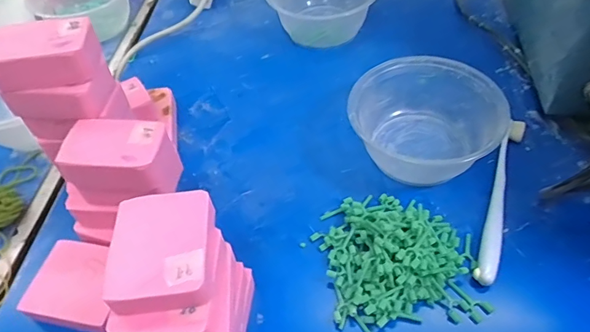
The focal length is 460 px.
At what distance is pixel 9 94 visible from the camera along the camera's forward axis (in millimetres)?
332

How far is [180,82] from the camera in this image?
0.541 meters

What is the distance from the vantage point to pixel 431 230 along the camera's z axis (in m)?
0.365

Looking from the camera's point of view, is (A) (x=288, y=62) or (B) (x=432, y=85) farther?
(A) (x=288, y=62)

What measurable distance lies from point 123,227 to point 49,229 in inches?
7.65

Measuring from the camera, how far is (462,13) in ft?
1.878

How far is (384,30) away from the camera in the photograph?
56.5 cm

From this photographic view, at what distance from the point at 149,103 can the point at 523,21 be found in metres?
0.420

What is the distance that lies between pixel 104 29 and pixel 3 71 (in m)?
0.310

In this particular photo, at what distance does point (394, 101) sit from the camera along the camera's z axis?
0.466m

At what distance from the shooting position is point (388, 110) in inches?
18.51

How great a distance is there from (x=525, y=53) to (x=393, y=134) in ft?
0.591

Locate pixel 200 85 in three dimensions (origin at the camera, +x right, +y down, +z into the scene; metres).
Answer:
(-0.111, -0.095, 0.537)

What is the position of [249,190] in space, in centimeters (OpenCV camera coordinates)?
(-4.3, 2.3, 43.1)

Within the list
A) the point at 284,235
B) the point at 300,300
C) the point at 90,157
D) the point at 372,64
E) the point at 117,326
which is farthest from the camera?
the point at 372,64

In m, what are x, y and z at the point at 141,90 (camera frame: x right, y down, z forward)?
(-0.155, -0.077, 0.459)

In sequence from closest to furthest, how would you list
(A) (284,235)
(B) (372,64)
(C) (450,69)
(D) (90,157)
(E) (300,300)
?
(D) (90,157) → (E) (300,300) → (A) (284,235) → (C) (450,69) → (B) (372,64)

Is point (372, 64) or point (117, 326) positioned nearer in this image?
point (117, 326)

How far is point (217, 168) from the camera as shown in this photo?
45.3 centimetres

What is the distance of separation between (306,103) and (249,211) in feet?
0.520

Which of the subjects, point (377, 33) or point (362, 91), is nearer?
point (362, 91)

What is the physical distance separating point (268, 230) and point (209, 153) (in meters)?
0.116

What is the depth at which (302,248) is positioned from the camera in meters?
0.385
